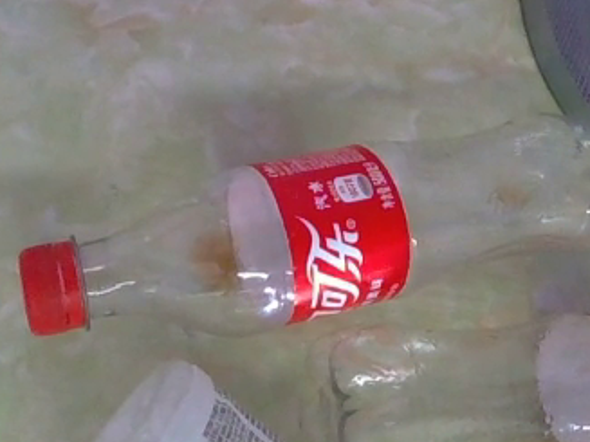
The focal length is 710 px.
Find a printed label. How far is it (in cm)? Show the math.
Pixel: (338, 197)
Edges: (321, 153), (357, 306)
Size in pixels = √((357 - 321)² + (306 - 153)²) = 157 px
Actual size ≈ 5.6 cm
Distance = focal length · actual size / size in pixels = 710 · 5.6 / 157 = 25.3 cm
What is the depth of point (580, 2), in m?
0.34
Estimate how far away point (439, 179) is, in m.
0.26
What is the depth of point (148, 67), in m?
0.30
